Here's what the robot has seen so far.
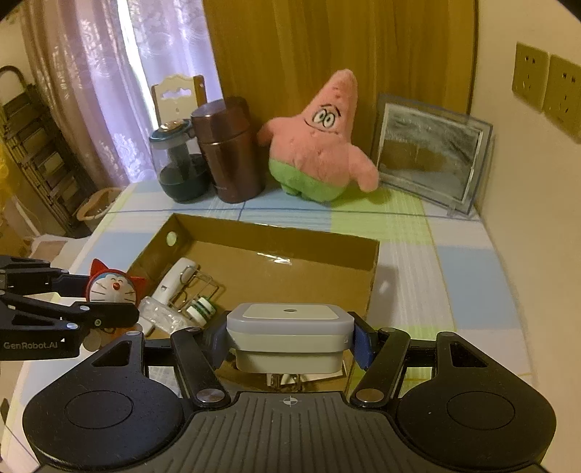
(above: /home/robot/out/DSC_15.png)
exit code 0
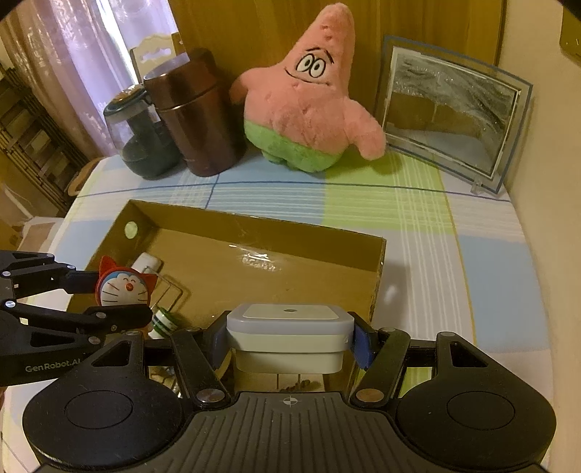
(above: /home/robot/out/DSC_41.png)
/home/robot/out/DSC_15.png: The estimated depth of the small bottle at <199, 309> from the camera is 33.5 cm.
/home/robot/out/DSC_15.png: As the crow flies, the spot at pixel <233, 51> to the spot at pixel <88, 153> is 182.8 cm.
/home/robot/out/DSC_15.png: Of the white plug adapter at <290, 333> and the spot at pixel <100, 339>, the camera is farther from the spot at pixel <100, 339>.
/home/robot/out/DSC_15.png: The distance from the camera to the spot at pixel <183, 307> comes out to 37.3 cm.
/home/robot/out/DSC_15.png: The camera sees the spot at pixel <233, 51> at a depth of 39.5 cm.
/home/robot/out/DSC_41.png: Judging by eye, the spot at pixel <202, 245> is 34.0 cm from the camera.
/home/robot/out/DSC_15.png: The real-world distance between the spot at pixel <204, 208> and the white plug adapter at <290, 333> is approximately 47.7 cm.
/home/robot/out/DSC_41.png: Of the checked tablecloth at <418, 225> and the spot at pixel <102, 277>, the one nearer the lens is the spot at pixel <102, 277>.
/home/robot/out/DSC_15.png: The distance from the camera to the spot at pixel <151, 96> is 120.5 cm.
